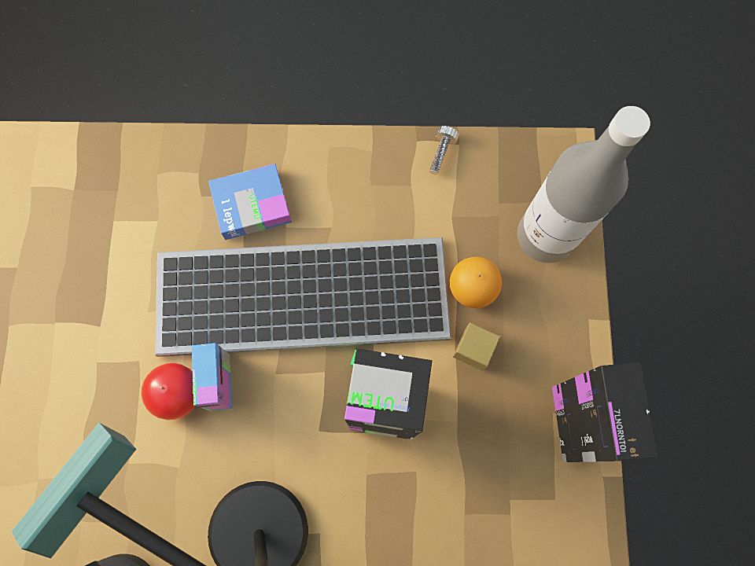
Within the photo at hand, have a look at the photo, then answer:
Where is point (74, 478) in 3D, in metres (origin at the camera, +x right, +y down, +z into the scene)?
(-0.207, 0.133, 0.471)

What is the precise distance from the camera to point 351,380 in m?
0.641

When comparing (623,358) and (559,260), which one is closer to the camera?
(559,260)

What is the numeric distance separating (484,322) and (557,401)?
0.420 ft

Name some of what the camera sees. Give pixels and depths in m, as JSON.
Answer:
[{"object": "bolt", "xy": [445, 140], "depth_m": 0.899}, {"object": "keyboard", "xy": [302, 296], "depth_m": 0.849}]

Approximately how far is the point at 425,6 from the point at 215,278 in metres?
1.239

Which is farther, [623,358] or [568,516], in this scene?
[623,358]

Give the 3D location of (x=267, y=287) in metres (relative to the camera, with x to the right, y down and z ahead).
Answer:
(-0.136, 0.005, 0.848)

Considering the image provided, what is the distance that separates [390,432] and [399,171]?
13.79 inches

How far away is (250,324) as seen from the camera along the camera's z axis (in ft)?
2.744

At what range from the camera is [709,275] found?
5.335 feet

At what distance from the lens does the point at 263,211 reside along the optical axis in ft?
2.830

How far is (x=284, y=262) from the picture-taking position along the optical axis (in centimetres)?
85.7

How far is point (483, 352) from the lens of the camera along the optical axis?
0.807m

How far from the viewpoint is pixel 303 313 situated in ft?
2.757

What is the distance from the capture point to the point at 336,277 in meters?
0.856

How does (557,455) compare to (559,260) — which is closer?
(557,455)

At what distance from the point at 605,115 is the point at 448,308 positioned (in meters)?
1.104
